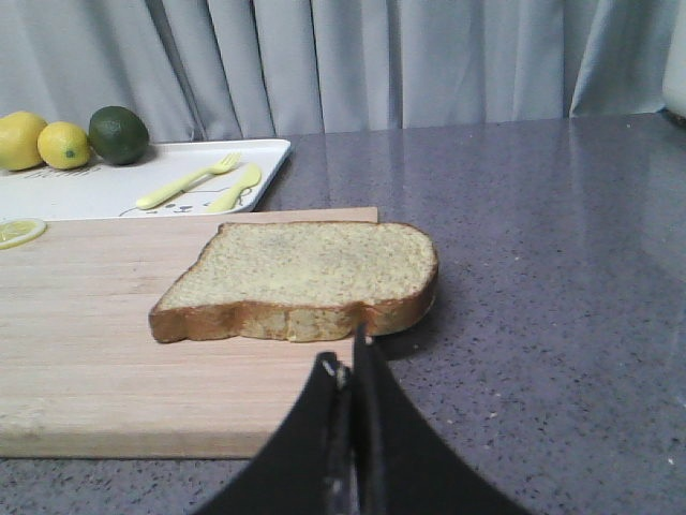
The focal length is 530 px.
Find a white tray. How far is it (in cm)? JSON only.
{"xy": [99, 190], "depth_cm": 56.3}
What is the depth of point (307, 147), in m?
0.684
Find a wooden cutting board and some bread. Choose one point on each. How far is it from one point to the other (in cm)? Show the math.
Wooden cutting board: pixel (91, 388), depth ≈ 23.7 cm
Bread: pixel (296, 281), depth ≈ 27.5 cm
Offset in the image plane ≈ 9.8 cm
Depth offset = 27.5 - 23.7 = 3.8 cm
Straight-line distance = sqrt(offset in the image plane^2 + depth offset^2) = sqrt(9.8^2 + 3.8^2) = 10.5 cm
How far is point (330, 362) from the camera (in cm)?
10.6
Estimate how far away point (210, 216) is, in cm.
42.7
